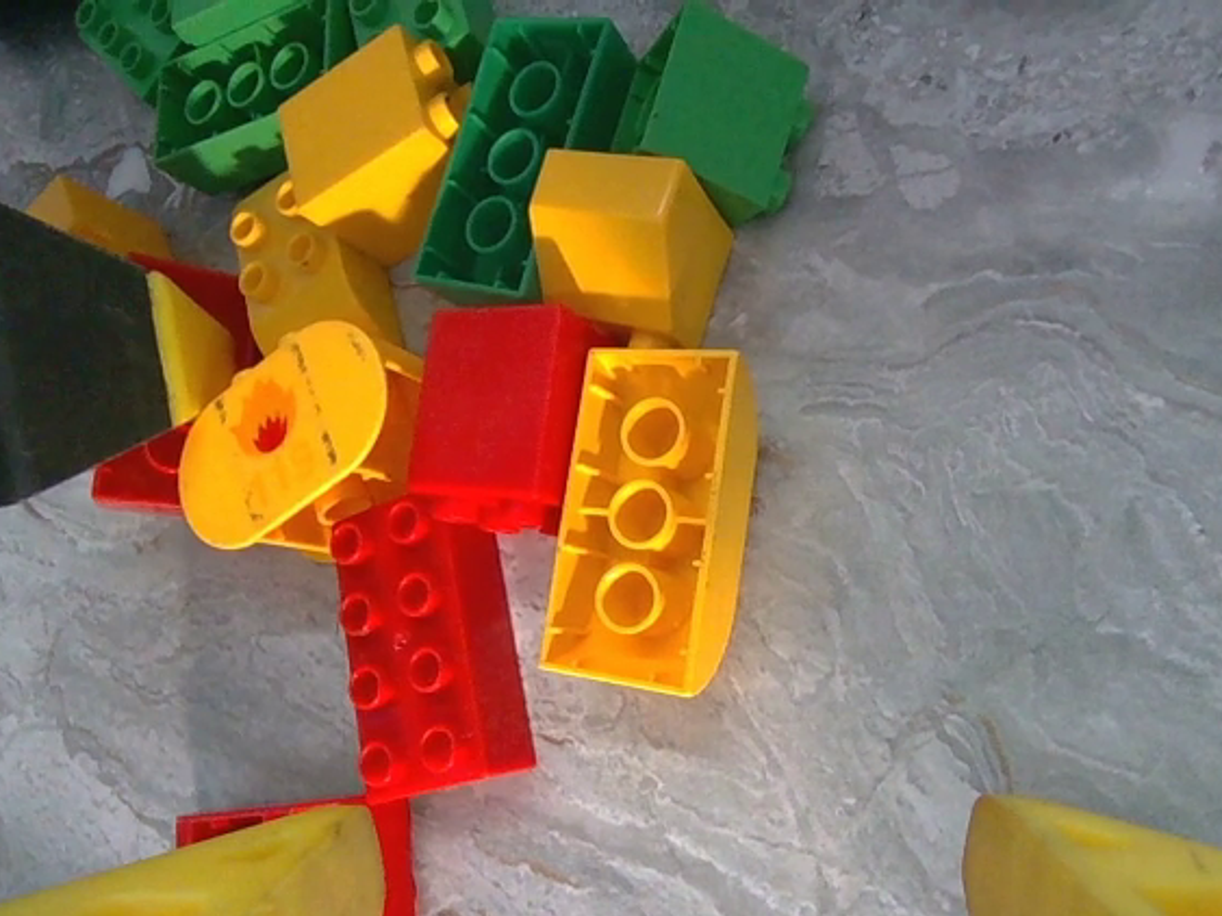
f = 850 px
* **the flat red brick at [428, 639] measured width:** 1.4in
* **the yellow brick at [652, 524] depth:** 6.5in
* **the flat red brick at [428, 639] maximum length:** 2.4in
